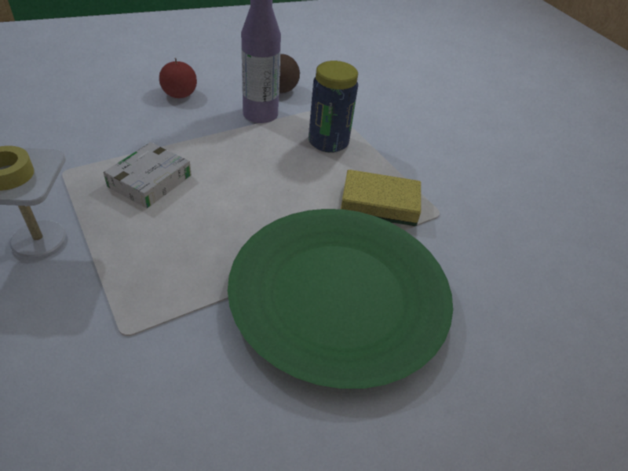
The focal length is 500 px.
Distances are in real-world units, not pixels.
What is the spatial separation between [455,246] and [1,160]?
551 millimetres

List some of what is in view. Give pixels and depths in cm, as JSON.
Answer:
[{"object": "box", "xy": [147, 174], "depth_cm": 67.8}, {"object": "plate", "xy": [340, 298], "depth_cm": 58.7}, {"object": "jar", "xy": [333, 105], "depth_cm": 72.6}, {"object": "sponge", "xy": [383, 196], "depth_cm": 68.6}]

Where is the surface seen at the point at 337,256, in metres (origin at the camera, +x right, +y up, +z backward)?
(0.030, -0.026, -0.634)

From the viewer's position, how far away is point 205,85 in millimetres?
910

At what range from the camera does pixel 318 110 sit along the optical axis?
0.742m

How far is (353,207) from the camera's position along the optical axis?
68.1cm

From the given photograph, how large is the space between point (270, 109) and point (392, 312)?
415mm

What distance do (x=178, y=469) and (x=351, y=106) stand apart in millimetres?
524

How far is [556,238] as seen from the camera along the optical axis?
0.701m

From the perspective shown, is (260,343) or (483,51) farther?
(483,51)

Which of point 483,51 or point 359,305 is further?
point 483,51

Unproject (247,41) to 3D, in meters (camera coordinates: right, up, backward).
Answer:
(-0.098, 0.286, -0.741)

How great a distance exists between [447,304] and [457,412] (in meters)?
0.122

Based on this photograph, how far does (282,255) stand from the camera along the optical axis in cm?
62.2

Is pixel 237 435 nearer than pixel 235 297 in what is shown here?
Yes

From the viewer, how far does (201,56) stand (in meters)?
0.983

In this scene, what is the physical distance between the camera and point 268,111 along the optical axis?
0.823 meters

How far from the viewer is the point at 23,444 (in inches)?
17.76
